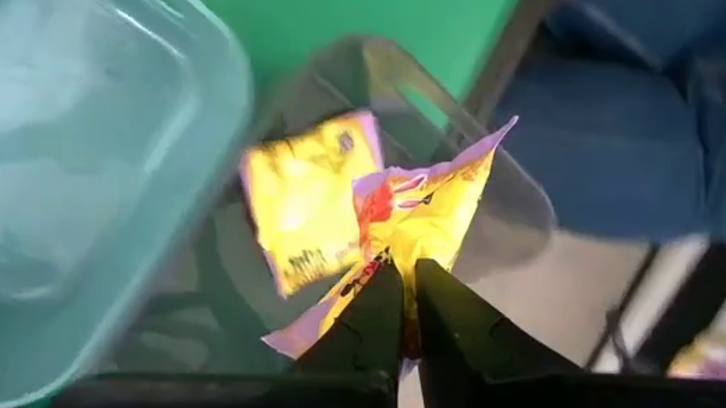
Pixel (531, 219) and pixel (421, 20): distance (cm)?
12.1 centimetres.
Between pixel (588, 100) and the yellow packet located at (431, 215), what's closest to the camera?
The yellow packet located at (431, 215).
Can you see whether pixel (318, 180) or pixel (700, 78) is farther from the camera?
Pixel (700, 78).
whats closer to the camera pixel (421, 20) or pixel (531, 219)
Pixel (531, 219).
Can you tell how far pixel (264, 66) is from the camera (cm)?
21.5 centimetres.
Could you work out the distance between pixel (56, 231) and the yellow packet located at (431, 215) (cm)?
17.1 centimetres.
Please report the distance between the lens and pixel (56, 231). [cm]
19.2 centimetres.
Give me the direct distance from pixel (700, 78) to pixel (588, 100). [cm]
13.8 centimetres.
